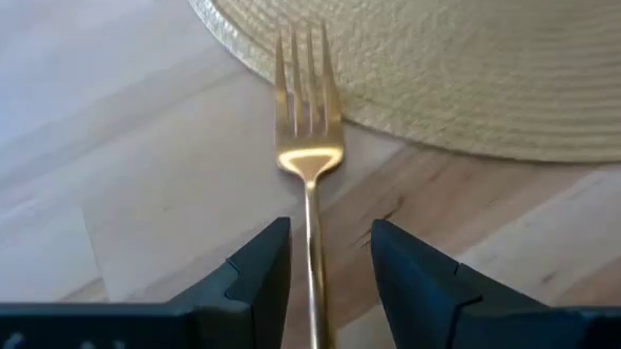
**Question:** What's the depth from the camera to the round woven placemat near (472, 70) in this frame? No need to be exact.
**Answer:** 150 millimetres

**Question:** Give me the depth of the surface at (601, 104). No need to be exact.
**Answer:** 141 millimetres

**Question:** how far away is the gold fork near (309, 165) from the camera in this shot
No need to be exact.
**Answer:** 136 millimetres

